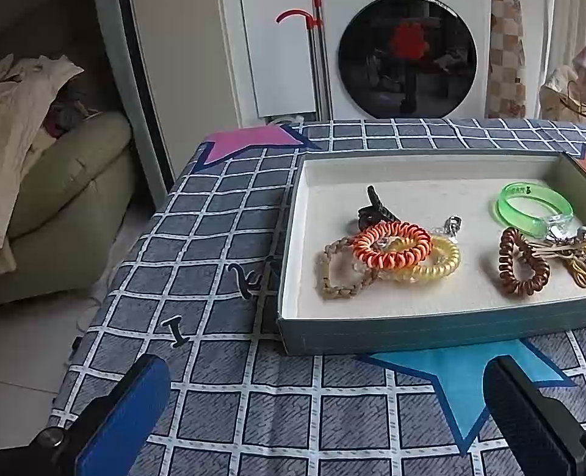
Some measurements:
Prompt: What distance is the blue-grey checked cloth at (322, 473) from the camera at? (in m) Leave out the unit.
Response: 0.165

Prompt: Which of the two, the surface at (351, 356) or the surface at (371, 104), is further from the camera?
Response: surface at (371, 104)

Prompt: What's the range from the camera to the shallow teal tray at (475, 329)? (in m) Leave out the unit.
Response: 0.199

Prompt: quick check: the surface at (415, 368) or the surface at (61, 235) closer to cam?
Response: surface at (415, 368)

